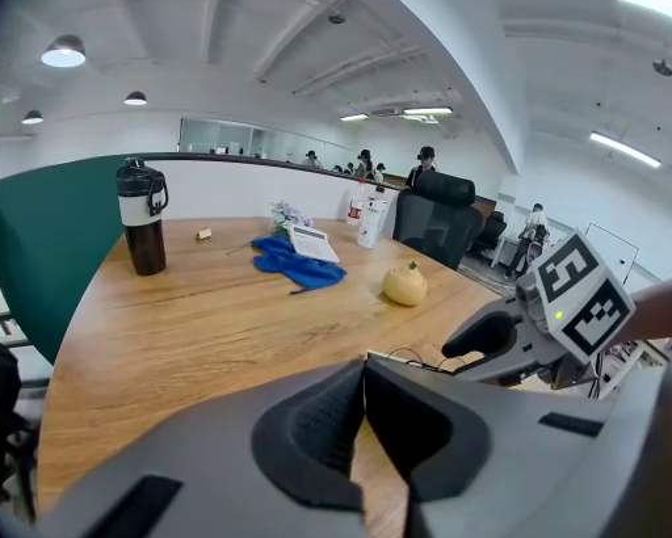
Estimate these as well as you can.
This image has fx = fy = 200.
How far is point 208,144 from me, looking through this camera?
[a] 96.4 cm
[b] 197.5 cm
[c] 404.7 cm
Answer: [c]
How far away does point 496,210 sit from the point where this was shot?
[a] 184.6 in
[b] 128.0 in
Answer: [b]
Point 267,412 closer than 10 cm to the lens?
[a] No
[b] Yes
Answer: [b]
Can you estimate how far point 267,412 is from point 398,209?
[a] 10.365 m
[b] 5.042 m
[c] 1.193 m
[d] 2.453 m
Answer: [c]
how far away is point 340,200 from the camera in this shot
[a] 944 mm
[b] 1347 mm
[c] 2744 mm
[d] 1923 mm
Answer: [a]
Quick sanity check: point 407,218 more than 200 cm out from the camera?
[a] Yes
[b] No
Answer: [b]
